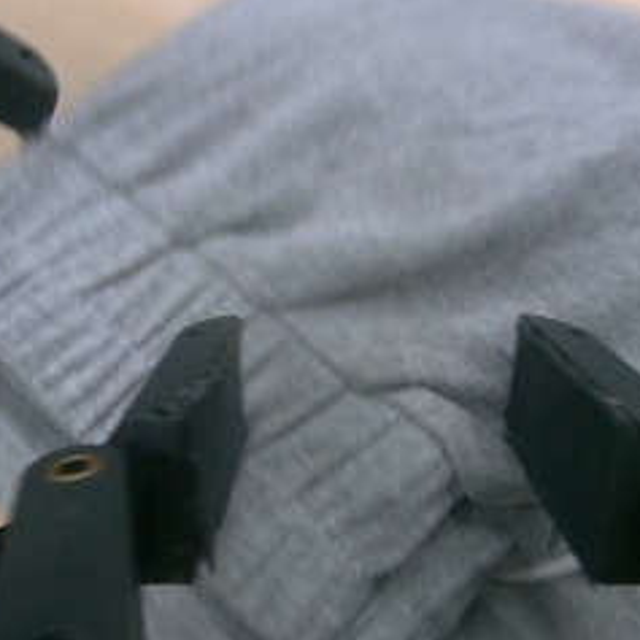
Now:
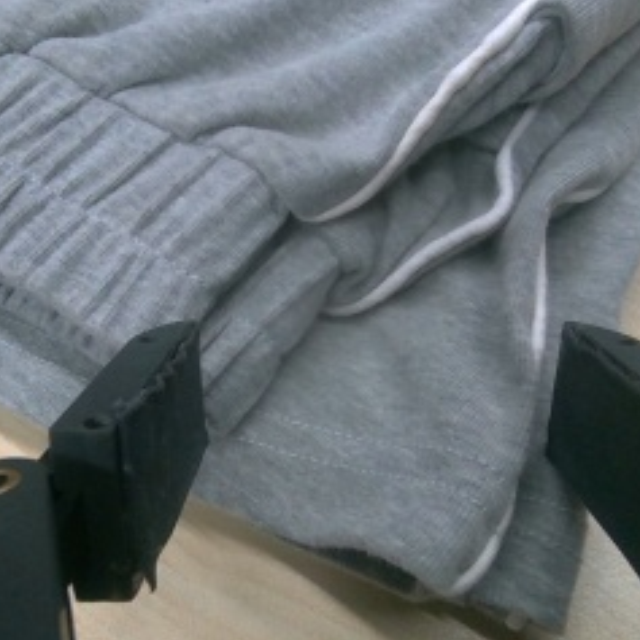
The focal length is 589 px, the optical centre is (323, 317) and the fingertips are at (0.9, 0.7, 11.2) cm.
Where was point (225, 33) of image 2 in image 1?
[410, 264]
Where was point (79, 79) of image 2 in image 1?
[247, 291]
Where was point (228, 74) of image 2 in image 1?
[409, 313]
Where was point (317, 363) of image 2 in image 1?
[472, 639]
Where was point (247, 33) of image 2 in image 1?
[433, 266]
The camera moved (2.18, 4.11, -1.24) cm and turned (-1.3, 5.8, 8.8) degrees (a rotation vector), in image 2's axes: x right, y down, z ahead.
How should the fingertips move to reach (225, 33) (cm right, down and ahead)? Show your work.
Same point in image 1: (410, 264)
Lens distortion: small
Corrected for the turn = (410, 264) rotated by (1.3, -5.8, -8.8) degrees = (340, 243)
Parallax in y = 243 − 33 = 210 px
Pixels from centre = 243 − 317 = -74 px
Depth = (focal length × move down − pixels from centre × move ahead) / parallax = (589 × 4.11 − (-74) × (-1.24)) / 210 = (2420.79 − 91.76) / 210 = 2329.03 / 210 = 11.1 cm
Right of the camera = (x − centre x) × depth / focal length = (225 − 323) × 11.1 / 589 = -1.8 cm
Down from the camera = (y − centre y) × depth / focal length = (33 − 317) × 11.1 / 589 = -5.4 cm
From the fingertips = (right, down, depth) − fingertips = (-1.8, -5.4, 11.1) − (0.9, 0.7, 11.2) = (-2.7, -6.1, -0.1) cm
Between the fingers? no
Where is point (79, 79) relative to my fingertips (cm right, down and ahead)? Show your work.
Same point in image 1: (247, 291)
Lens distortion: small
Corrected for the turn = (247, 291) rotated by (1.3, -5.8, -8.8) degrees = (181, 294)
Parallax in y = 294 − 79 = 215 px
Pixels from centre = 294 − 317 = -23 px
Depth = (focal length × move down − pixels from centre × move ahead) / parallax = (589 × 4.11 − (-23) × (-1.24)) / 215 = (2420.79 − 28.52) / 215 = 2392.27 / 215 = 11.1 cm
Right of the camera = (x − centre x) × depth / focal length = (79 − 323) × 11.1 / 589 = -4.6 cm
Down from the camera = (y − centre y) × depth / focal length = (79 − 317) × 11.1 / 589 = -4.5 cm
From the fingertips = (right, down, depth) − fingertips = (-4.6, -4.5, 11.1) − (0.9, 0.7, 11.2) = (-5.5, -5.2, -0.1) cm
Between the fingers? no
